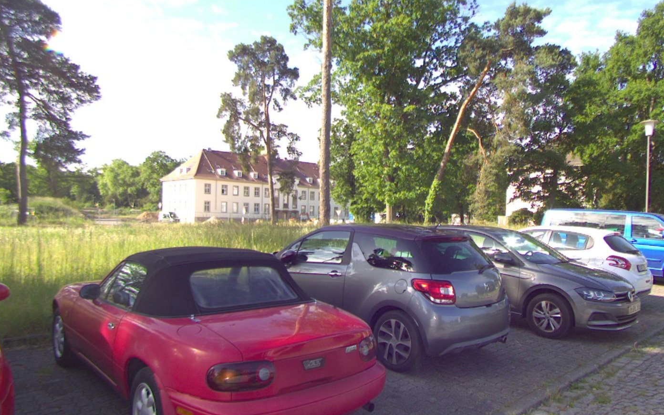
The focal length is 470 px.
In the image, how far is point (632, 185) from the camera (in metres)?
48.0

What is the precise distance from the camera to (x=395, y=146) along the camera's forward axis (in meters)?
43.4

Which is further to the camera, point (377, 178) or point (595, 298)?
point (377, 178)

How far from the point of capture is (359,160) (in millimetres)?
47829

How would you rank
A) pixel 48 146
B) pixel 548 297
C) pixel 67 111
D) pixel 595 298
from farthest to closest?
pixel 67 111
pixel 48 146
pixel 548 297
pixel 595 298

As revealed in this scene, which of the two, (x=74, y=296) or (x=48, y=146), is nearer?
(x=74, y=296)

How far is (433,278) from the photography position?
4.64 meters

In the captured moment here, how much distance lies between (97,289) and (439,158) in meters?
47.7

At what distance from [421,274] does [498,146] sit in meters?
42.0

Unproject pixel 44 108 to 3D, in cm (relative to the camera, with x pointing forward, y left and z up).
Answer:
(4089, 2457, 809)

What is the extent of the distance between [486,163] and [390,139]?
8715mm

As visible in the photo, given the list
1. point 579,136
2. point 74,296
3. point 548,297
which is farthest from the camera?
point 579,136

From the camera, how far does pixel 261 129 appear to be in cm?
5415

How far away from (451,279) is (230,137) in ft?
167

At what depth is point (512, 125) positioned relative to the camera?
1667 inches

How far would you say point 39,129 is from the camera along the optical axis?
42365 mm

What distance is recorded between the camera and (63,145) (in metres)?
41.1

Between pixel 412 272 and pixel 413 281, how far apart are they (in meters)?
0.11

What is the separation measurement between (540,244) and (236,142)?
164 feet

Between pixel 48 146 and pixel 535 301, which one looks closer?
pixel 535 301

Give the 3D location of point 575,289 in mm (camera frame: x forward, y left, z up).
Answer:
(6250, -3233, -1048)

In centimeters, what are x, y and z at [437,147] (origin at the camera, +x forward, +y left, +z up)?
(4377, -970, 528)

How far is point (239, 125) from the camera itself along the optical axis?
55.4 meters
